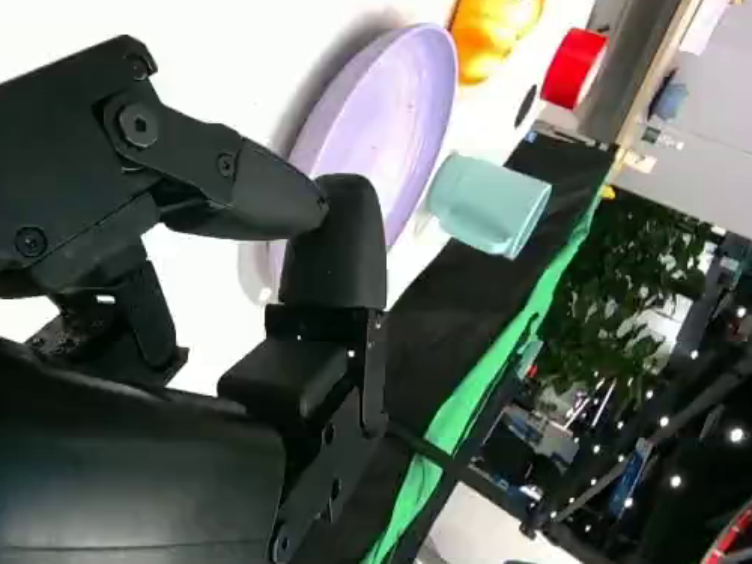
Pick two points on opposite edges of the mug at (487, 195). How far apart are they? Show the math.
Real size ≈ 8.2 cm
Opposite edges: (469, 245), (499, 166)
Apparent size = √((499 - 469)² + (245 - 166)²) = 85 px
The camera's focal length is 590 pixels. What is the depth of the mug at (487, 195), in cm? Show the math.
Depth = focal length · real size / apparent size = 590 · 8.2 / 85 = 56.9 cm
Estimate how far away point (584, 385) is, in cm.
450.1
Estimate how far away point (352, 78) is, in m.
0.29
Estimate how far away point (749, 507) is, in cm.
458.3
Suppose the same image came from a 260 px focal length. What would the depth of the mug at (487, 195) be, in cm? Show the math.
Depth = focal length · real size / apparent size = 260 · 8.2 / 85 = 25.1 cm
